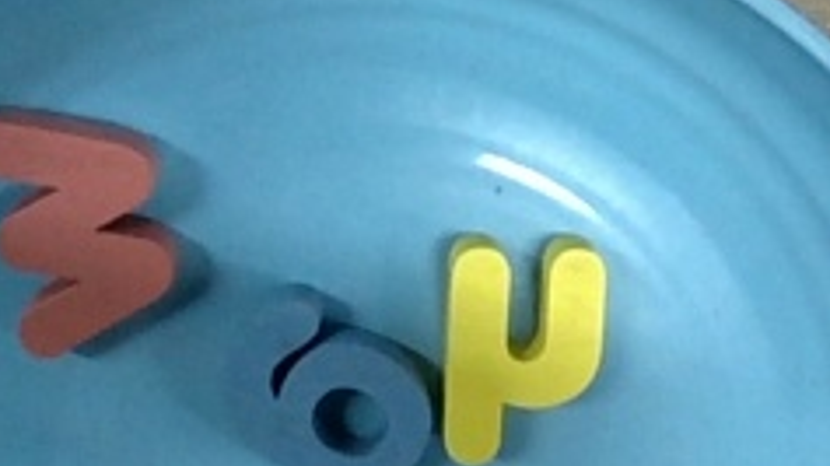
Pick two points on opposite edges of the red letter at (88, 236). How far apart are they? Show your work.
Actual span: about 3.2 cm
Edges: (54, 116), (115, 332)
Span in pixels = sqrt((115 - 54)^2 + (332 - 116)^2) = 224 px
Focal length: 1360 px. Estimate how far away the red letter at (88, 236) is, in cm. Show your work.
Distance from the camera = focal length * actual span / span in pixels = 1360 * 3.2 / 224 = 19.4 cm
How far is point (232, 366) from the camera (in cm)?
20.0
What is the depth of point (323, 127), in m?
0.197
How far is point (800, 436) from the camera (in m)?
0.211
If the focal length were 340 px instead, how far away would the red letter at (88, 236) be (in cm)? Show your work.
Distance from the camera = focal length * actual span / span in pixels = 340 * 3.2 / 224 = 4.9 cm
